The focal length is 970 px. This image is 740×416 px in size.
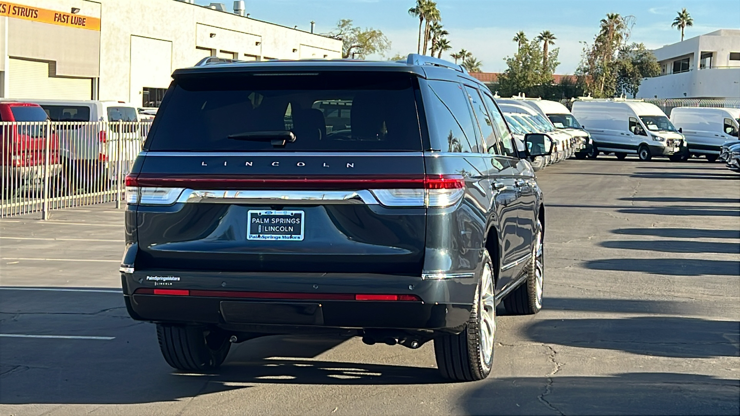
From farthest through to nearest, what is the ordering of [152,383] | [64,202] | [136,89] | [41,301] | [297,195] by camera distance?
[136,89] > [64,202] > [41,301] > [152,383] > [297,195]

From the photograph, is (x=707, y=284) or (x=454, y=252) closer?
(x=454, y=252)

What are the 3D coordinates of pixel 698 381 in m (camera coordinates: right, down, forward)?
(2.15, 1.13, 6.33)

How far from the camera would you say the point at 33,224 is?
15.7 meters

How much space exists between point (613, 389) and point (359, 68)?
258 cm

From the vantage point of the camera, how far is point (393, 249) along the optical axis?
5230 mm

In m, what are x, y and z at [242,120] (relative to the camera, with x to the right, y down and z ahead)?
(-0.74, -0.50, 5.60)

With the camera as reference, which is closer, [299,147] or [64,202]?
[299,147]

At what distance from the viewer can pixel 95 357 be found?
275 inches

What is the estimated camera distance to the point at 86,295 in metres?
9.59

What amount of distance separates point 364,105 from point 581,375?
243cm

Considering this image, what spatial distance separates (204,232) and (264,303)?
532mm

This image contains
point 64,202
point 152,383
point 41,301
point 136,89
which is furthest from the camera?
point 136,89

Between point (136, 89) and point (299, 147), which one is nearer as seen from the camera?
point (299, 147)

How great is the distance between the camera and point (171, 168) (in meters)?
5.50

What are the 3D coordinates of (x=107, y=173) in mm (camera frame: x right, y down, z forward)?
(-5228, -685, 19219)

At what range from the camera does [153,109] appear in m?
28.1

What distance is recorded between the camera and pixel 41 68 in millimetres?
36281

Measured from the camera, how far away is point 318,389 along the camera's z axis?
6105mm

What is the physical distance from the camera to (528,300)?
8.48 metres

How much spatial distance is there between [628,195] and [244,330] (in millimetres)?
19615

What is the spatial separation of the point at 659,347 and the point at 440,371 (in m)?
2.12

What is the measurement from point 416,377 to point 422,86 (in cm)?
198
